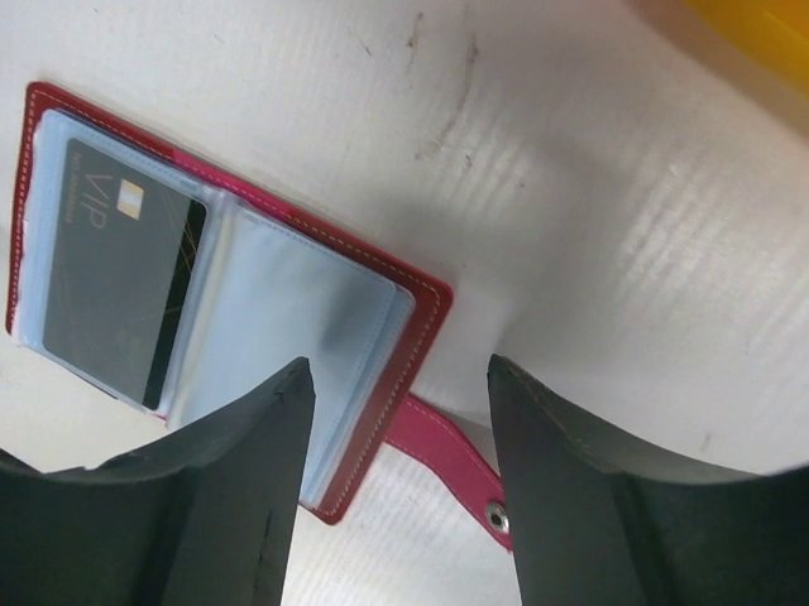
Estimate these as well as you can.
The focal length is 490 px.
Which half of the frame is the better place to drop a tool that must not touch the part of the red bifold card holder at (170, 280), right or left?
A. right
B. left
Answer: A.
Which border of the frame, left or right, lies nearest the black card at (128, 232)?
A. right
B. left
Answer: B.
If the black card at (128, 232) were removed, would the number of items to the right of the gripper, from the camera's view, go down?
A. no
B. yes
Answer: A.
